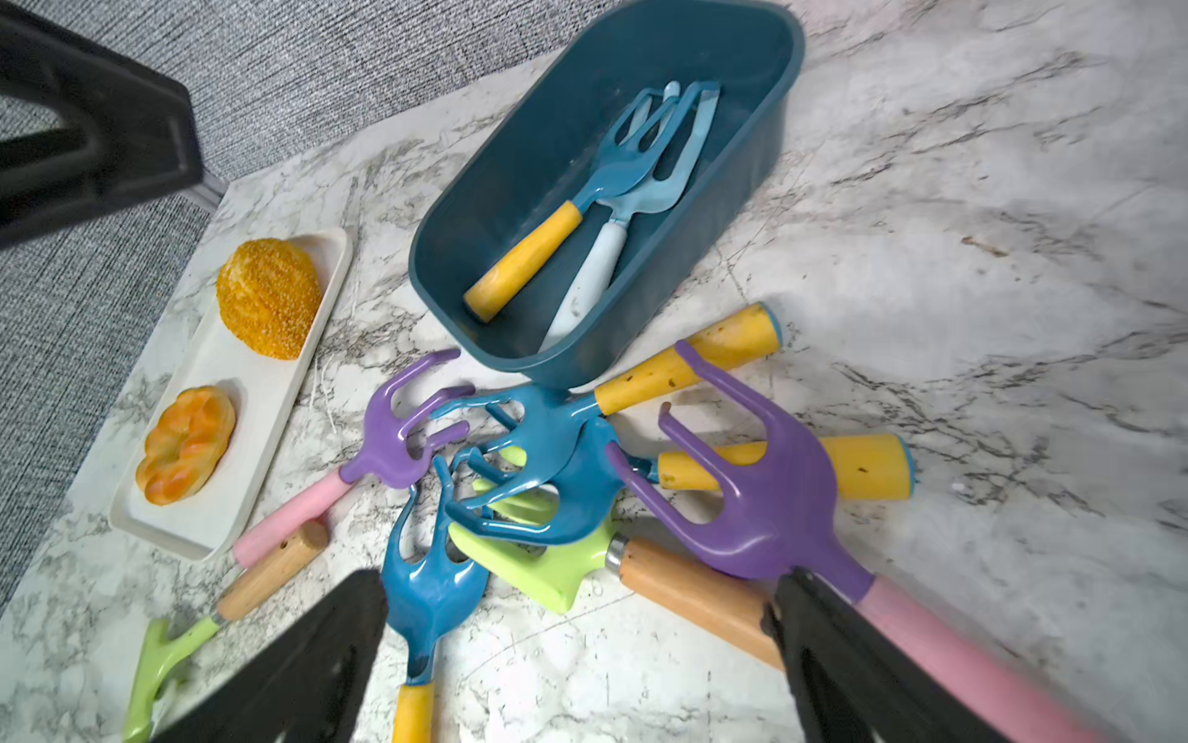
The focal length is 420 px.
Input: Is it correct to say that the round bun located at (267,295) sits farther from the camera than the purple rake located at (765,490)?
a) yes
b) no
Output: a
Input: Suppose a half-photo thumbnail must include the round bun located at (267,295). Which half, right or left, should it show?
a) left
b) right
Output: a
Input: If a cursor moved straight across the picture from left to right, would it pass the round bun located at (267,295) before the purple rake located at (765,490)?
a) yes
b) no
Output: a
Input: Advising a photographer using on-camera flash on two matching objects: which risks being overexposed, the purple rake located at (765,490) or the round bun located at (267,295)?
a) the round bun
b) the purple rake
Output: b
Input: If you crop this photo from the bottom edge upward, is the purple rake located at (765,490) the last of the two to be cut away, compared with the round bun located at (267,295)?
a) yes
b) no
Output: b
